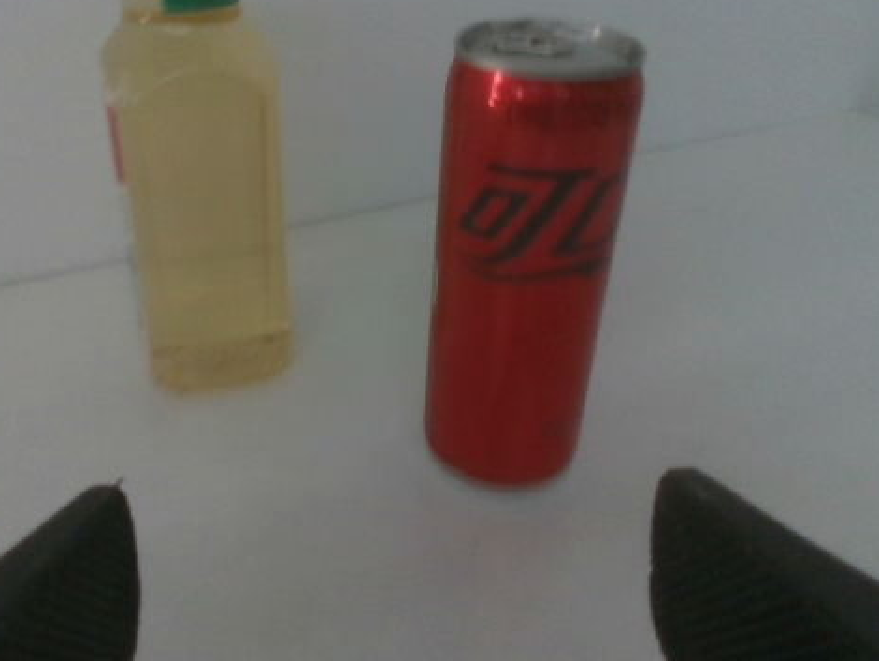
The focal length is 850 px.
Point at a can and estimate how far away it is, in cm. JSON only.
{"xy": [532, 249], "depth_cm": 24.9}
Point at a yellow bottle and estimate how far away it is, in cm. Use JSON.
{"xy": [199, 193], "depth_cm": 30.3}
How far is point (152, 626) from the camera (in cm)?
25.1
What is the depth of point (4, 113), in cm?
39.7
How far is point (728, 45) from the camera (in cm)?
57.6
